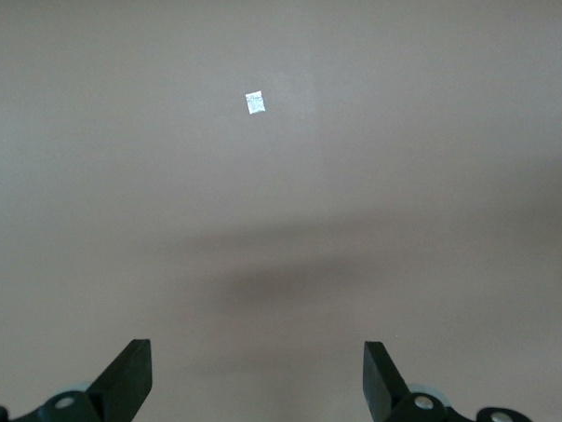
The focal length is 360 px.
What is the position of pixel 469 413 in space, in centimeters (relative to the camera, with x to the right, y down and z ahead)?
(33.2, 35.5, 62.7)

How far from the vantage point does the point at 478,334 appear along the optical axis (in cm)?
60.3

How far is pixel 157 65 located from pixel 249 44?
0.139m

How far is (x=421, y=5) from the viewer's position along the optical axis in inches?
20.29

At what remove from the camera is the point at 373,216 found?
56.7 centimetres

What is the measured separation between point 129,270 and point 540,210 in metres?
0.663

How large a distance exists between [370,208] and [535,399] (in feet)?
1.494

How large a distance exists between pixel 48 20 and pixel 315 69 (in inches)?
15.37

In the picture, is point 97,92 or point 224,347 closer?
point 97,92

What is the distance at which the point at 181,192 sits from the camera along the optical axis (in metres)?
0.559

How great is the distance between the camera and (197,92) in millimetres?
534

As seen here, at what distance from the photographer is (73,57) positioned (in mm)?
524

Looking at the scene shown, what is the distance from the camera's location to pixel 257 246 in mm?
574

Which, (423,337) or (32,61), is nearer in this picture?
(32,61)

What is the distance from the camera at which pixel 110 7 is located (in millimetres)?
513

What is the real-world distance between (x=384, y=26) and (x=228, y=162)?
0.302 metres

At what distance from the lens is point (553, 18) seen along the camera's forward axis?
1.705ft

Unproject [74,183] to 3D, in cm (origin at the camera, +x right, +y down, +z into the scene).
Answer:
(-31.9, -4.3, 55.5)

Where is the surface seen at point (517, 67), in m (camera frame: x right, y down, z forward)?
(0.351, -0.213, 0.531)

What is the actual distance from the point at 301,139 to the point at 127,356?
453mm

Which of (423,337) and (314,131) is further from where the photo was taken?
(423,337)
